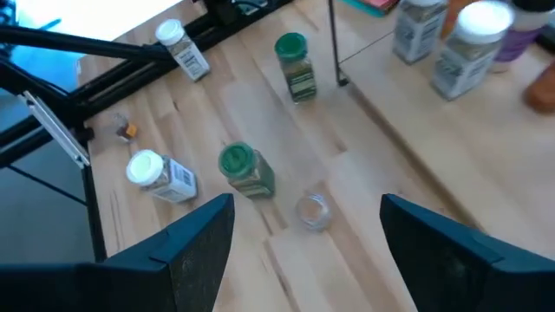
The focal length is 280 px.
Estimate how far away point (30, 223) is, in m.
1.428
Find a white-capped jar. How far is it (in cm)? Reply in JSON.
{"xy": [165, 178], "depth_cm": 36.9}
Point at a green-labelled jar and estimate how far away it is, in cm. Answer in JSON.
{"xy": [247, 172], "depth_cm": 32.0}
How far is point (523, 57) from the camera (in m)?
0.359
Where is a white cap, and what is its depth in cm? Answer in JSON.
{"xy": [145, 165], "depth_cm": 35.7}
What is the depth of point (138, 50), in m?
0.518
